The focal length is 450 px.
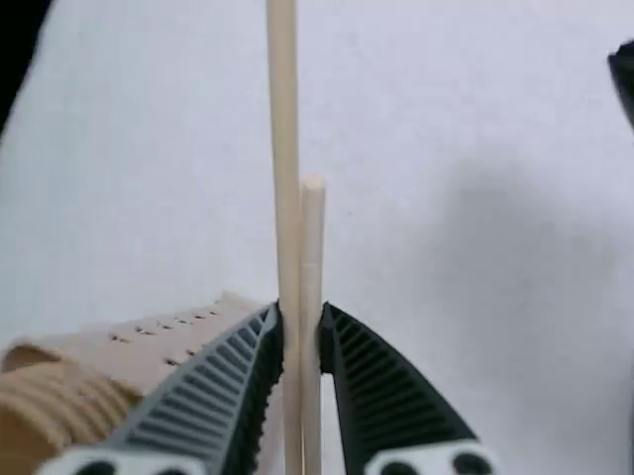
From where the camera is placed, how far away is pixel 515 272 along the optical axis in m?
0.255

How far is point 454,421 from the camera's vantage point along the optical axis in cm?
8.6

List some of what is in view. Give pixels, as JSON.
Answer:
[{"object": "beige perforated basket", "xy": [163, 331]}]

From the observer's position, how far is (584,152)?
9.59 inches

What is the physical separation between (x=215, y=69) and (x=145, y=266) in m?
0.143

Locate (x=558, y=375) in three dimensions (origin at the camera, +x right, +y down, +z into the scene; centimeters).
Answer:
(13.4, 7.7, 25.0)

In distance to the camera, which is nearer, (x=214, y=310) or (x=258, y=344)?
(x=258, y=344)

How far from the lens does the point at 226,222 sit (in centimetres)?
29.7

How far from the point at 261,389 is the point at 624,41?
10.29 inches

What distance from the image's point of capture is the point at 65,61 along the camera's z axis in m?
0.324

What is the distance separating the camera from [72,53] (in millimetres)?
322

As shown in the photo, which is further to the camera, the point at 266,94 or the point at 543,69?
the point at 266,94

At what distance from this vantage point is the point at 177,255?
30.8 cm

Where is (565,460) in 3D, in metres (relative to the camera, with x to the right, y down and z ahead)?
(0.139, 0.125, 0.250)

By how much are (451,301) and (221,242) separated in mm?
151

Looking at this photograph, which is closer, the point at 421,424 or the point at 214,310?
the point at 421,424

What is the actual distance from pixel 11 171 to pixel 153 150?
12.6 centimetres

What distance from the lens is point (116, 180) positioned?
31.8 centimetres
